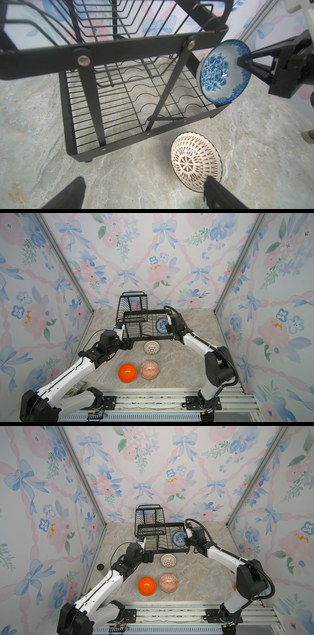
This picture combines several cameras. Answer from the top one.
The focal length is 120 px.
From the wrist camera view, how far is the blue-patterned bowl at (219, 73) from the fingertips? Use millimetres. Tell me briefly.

From the fingertips, the distance to the blue-patterned bowl at (219, 73) comes to 300 millimetres.

